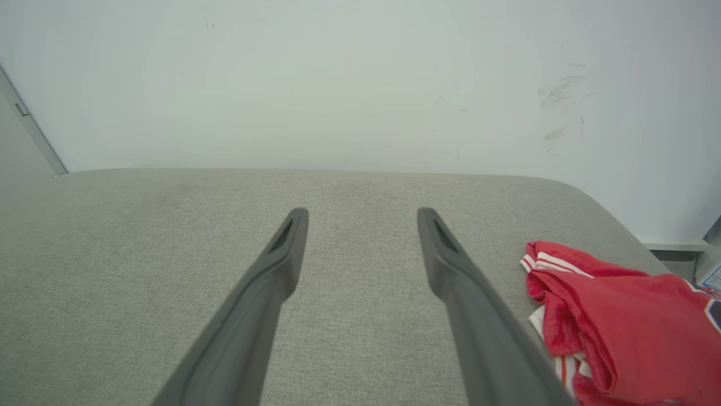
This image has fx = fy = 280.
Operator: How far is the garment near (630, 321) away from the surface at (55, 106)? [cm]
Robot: 122.6 centimeters.
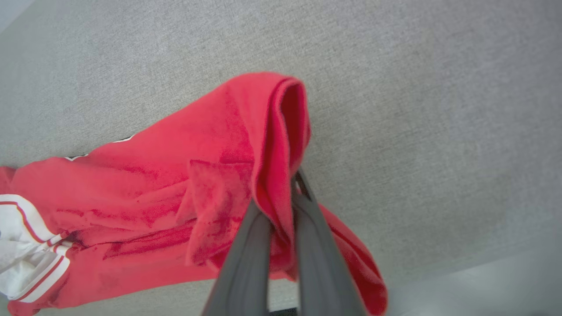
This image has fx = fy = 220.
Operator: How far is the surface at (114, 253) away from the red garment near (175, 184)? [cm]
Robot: 10.0 centimeters.
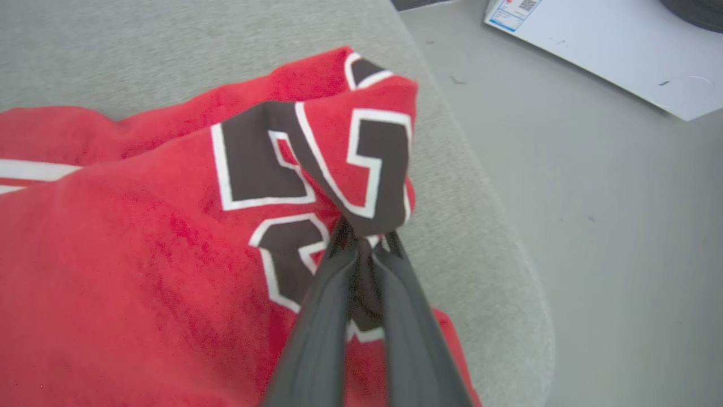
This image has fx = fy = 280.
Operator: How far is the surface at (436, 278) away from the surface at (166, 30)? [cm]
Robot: 21.1 centimeters.
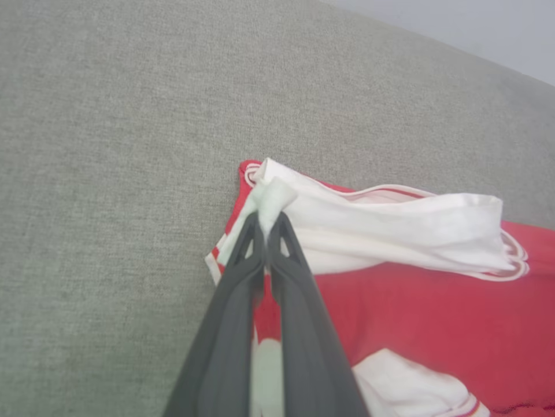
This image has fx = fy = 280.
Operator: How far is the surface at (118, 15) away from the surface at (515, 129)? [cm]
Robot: 40.7 centimeters.
